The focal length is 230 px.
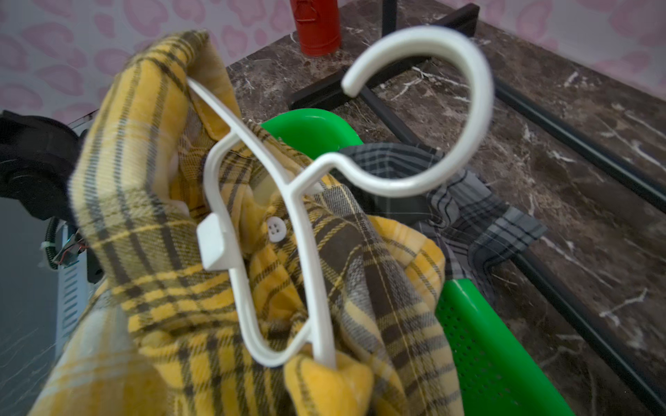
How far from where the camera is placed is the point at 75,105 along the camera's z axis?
0.50 m

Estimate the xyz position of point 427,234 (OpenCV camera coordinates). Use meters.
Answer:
(0.073, 0.018, 0.175)

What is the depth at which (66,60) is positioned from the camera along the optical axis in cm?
45.1

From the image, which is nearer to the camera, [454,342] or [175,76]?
[175,76]

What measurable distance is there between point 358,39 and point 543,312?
0.53 metres

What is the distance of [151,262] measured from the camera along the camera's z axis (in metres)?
0.08

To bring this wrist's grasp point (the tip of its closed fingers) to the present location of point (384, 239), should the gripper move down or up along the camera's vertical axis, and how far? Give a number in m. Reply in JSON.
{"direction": "up", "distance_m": 0.031}

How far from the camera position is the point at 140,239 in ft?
0.26

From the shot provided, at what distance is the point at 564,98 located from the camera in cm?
34.8

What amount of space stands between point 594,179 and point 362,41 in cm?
44.4

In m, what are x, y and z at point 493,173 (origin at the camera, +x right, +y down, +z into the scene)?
(0.216, -0.044, 0.309)

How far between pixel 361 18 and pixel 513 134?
0.41m

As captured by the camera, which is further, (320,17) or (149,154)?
(320,17)

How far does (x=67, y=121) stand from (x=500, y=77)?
0.87 metres

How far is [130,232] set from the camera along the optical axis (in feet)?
0.26

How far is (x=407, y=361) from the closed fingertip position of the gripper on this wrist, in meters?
0.04

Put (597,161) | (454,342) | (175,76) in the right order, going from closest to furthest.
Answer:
(175,76)
(454,342)
(597,161)

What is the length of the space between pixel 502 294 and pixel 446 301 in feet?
0.42

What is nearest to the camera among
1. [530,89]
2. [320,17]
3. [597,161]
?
[597,161]

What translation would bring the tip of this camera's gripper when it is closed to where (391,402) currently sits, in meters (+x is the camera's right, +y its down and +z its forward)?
(0.017, 0.002, -0.028)

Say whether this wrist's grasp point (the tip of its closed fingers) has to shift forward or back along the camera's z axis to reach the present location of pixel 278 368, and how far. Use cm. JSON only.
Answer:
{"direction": "back", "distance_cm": 2.3}

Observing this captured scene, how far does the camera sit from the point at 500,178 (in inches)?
12.00

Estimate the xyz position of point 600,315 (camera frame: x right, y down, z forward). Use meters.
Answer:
(0.262, 0.096, 0.225)

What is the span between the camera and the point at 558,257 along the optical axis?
0.25 metres

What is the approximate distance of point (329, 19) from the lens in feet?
1.46

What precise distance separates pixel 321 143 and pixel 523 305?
271 mm

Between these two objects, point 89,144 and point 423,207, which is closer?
point 89,144
